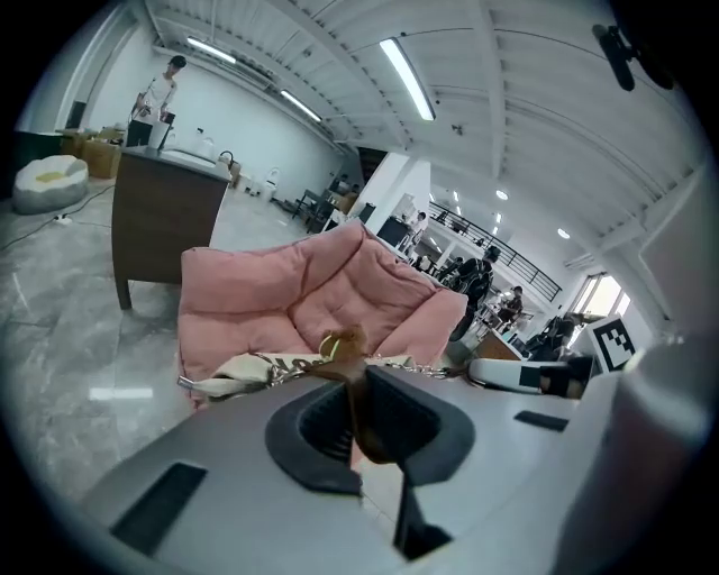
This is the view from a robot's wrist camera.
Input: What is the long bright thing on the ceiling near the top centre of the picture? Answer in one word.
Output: Light
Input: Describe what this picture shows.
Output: A fisheye view from a gripper shows its dark jaws holding a brown strap in front of a cushioned pink seat, in a large white room with a desk and several people in the background.
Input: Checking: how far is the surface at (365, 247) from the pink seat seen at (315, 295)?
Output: 29.3 cm
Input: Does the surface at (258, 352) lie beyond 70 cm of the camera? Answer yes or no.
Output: No
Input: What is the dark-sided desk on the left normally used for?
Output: It is normally used as a surface for working at and putting things on.
